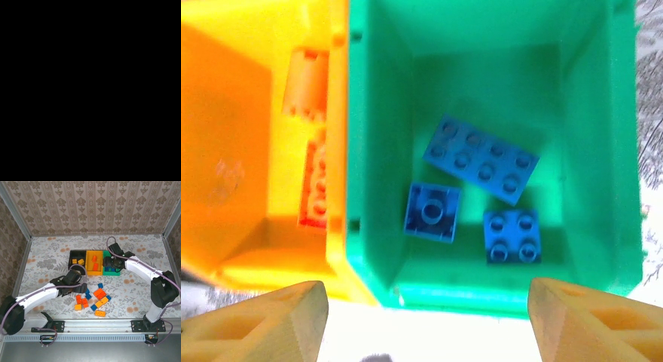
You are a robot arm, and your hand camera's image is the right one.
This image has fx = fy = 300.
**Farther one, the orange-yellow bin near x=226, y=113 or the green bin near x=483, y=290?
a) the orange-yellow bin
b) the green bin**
a

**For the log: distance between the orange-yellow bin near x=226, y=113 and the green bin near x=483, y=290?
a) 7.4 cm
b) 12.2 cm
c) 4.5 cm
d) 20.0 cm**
d

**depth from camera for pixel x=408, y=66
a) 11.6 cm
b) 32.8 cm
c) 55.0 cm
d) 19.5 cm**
d

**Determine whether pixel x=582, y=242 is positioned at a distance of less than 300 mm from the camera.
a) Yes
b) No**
a

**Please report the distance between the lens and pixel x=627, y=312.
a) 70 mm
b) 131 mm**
a

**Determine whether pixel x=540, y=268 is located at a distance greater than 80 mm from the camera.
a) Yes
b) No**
a

